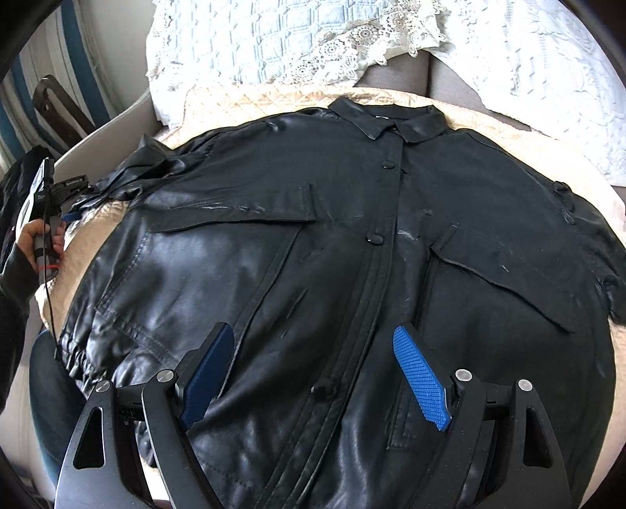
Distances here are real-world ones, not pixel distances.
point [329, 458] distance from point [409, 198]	9.4 in.
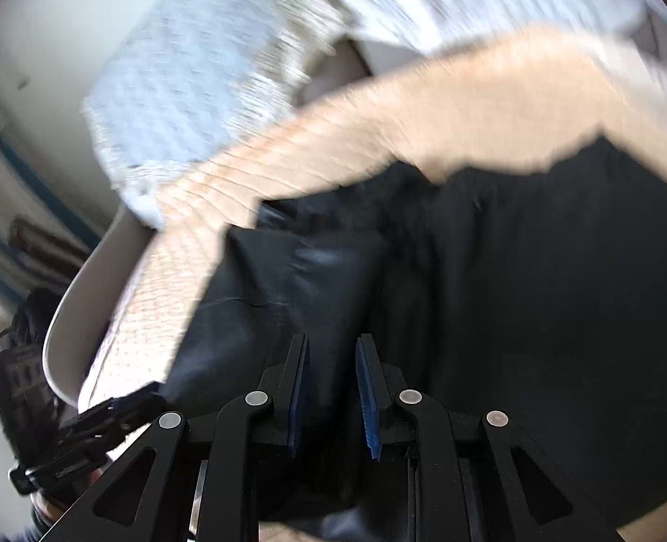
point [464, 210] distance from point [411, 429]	5.7 in.
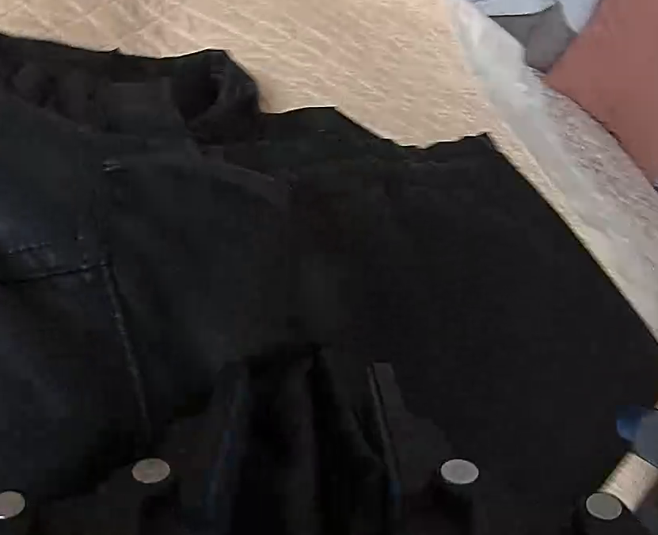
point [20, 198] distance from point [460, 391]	7.4 in.
